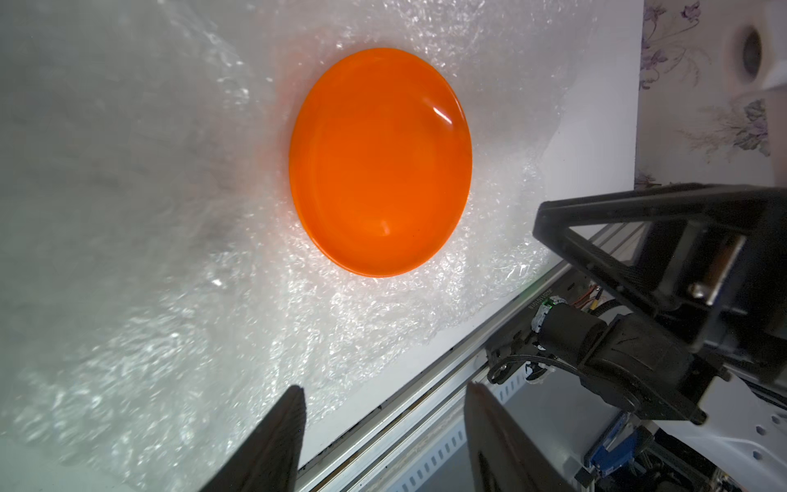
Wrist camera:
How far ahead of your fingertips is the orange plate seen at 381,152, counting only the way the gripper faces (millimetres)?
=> 151 millimetres
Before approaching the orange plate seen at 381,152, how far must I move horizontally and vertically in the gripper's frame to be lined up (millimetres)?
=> Left 6 millimetres; up 51 millimetres
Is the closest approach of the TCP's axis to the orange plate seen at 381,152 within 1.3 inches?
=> No
